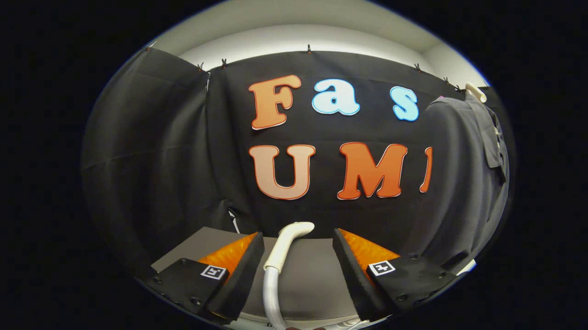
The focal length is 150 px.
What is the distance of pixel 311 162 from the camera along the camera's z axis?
76.3 centimetres

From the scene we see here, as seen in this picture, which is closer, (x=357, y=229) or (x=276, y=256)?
(x=276, y=256)

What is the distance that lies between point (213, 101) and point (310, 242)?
1024mm

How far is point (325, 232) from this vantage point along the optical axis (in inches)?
31.91

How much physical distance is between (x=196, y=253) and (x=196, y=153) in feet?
2.133

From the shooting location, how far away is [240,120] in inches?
30.81

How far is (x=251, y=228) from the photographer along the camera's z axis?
0.914m

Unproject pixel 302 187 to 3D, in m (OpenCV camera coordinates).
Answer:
(0.026, 0.098, 0.789)

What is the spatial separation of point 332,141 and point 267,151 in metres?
0.345

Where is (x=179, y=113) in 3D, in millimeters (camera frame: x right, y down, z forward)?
(-630, -353, 555)

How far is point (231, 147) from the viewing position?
0.834 metres

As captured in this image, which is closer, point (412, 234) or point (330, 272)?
point (330, 272)

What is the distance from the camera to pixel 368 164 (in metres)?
0.718

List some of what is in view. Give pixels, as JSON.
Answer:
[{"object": "black cloth wall", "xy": [161, 160]}, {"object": "thin white cable", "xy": [234, 220]}, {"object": "white hanger", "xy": [477, 91]}, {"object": "dark grey shirt", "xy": [464, 183]}]

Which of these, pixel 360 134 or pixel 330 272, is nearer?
pixel 330 272

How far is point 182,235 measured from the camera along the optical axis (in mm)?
529

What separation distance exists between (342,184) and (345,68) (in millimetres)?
775

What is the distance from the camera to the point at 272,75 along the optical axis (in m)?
0.711
